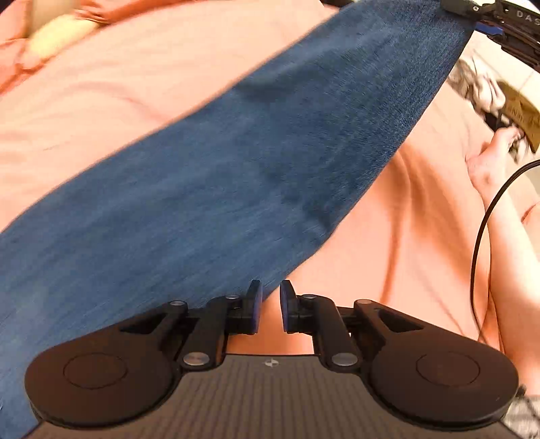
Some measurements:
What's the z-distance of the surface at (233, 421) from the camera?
approximately 4.2 cm
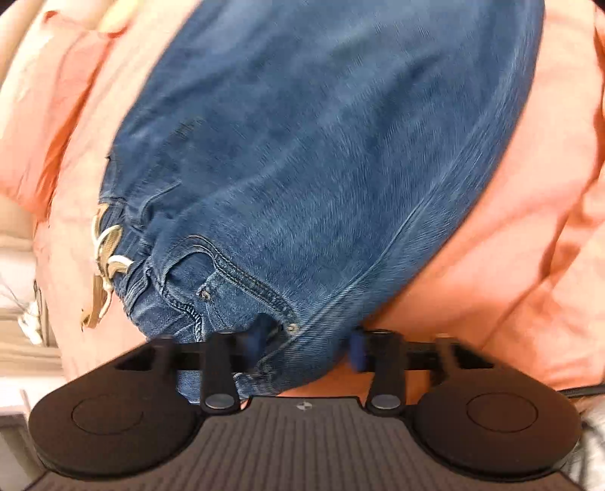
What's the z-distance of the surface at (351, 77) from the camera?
approximately 14.7 cm
